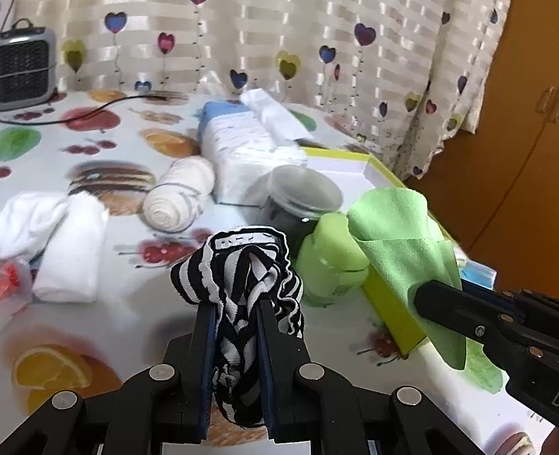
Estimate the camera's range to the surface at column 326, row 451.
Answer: Approximately 5.4 centimeters
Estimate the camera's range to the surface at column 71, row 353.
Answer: Approximately 15.7 centimeters
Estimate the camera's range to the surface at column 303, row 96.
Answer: Approximately 78.7 centimeters
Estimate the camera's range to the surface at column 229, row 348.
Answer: Approximately 10.3 centimeters
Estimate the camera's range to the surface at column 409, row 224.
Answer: Approximately 14.5 centimeters
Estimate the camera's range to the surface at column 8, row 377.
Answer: Approximately 12.5 centimeters
